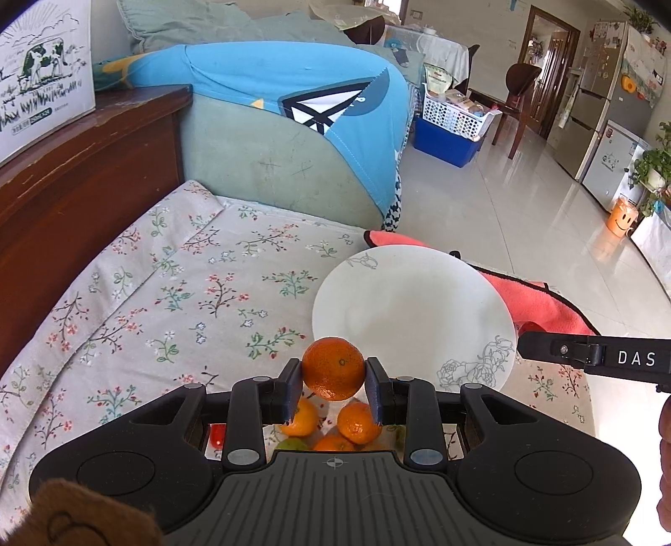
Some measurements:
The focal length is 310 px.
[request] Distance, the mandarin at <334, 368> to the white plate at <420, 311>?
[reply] 8.0 in
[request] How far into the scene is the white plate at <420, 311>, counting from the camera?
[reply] 12.6 in
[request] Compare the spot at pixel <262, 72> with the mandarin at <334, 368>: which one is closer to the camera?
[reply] The mandarin at <334, 368>
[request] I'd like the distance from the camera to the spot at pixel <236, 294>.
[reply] 12.4 in
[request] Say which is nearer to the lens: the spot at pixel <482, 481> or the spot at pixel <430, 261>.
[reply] The spot at pixel <482, 481>
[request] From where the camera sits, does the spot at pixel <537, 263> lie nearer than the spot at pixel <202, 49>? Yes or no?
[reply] No
